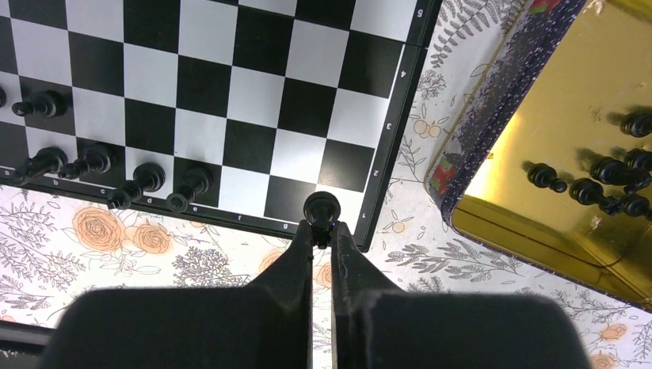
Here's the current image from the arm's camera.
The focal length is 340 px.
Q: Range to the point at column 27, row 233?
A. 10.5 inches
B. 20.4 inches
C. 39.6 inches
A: A
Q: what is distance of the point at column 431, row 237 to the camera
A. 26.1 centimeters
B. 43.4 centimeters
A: A
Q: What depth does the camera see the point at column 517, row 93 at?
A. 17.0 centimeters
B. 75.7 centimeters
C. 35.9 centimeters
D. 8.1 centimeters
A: A
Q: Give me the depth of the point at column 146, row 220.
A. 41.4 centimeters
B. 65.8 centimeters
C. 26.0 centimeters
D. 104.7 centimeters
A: C
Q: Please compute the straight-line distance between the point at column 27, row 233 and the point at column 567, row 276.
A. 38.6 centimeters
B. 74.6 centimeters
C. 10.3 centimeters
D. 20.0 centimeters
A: A
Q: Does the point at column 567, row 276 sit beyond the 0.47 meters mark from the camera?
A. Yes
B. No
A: B
